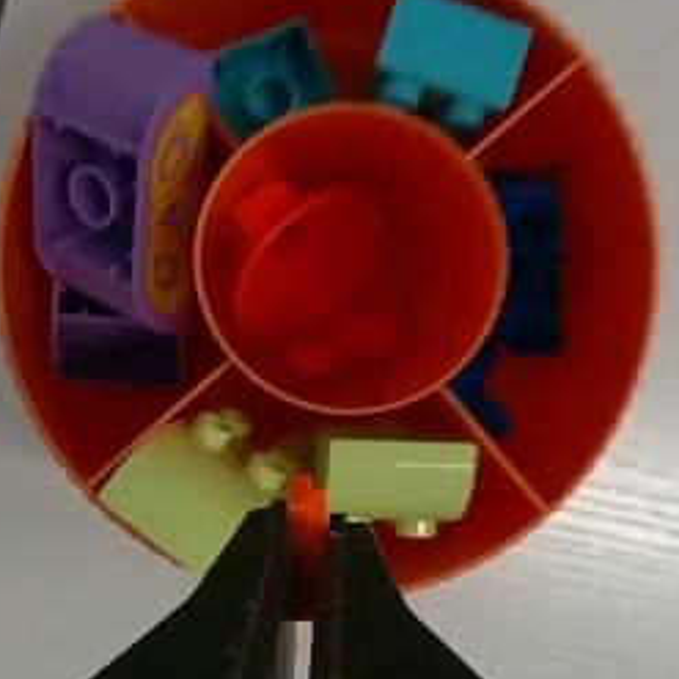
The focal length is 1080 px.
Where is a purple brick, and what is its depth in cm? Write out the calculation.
Position in the image: (122, 92)
Edges: (105, 307), (127, 24)
Apparent span = sqrt((127 - 105)^2 + (307 - 24)^2) = 284 px
Physical span ≈ 5.9 cm
Distance = focal length * physical span / apparent span = 1080 * 5.9 / 284 = 22.4 cm
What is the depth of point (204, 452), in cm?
24.0
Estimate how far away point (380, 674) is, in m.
0.088
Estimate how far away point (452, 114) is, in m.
0.246
